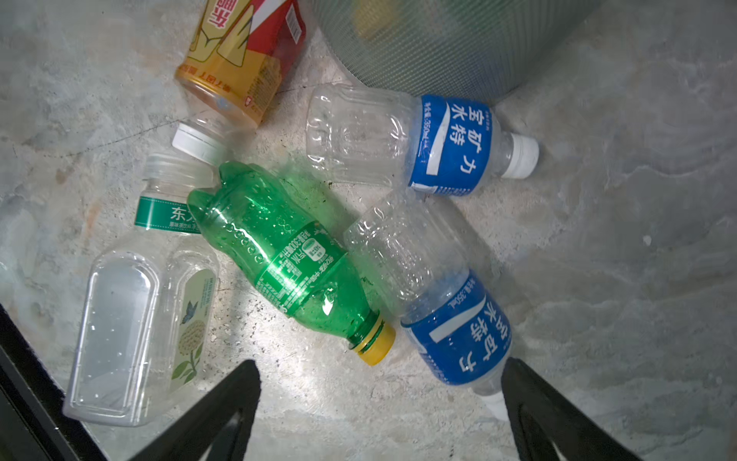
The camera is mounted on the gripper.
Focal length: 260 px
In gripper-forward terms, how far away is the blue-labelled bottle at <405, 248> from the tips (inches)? 3.0 inches
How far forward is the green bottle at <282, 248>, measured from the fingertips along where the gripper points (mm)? 76 millimeters
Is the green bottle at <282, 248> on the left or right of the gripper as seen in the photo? left
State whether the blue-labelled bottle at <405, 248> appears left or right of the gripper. right
